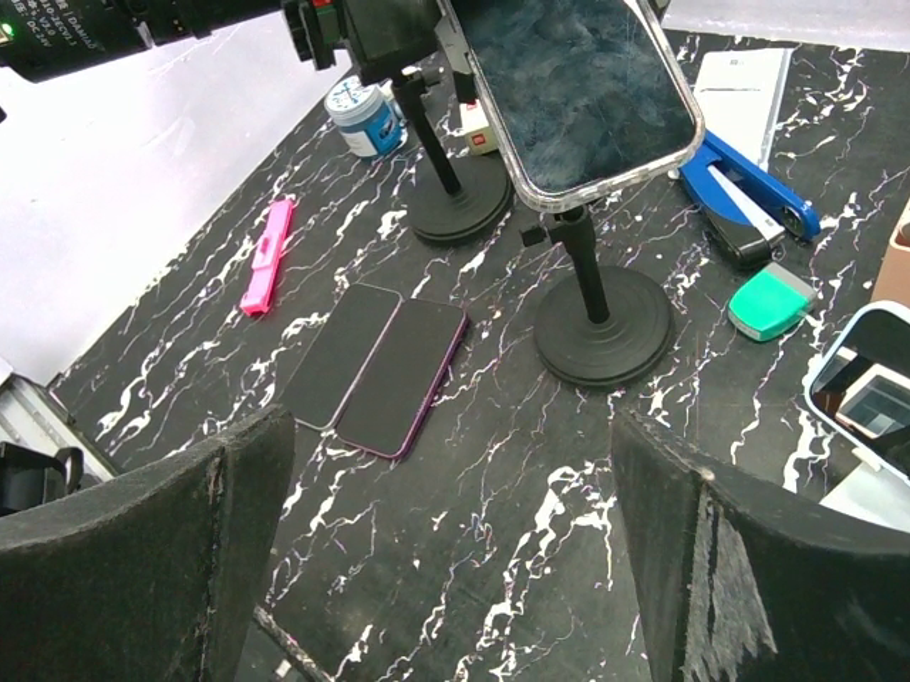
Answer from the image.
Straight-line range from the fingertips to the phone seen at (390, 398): 39cm.
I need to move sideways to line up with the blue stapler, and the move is 23cm to the right.
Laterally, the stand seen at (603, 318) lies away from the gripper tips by 11cm to the right.
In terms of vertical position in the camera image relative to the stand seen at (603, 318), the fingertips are further down.
